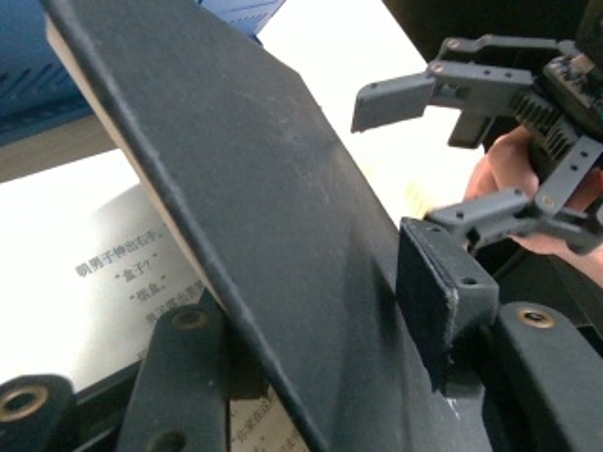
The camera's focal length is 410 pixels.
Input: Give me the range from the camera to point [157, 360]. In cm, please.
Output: 6.3
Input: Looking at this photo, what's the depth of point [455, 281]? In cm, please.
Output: 6.9
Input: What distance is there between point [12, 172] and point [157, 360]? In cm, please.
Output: 9.3
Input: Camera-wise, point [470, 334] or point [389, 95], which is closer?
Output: point [470, 334]
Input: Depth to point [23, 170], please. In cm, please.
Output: 12.2
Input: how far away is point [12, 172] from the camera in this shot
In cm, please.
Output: 12.0
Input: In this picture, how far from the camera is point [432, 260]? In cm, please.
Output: 7.7
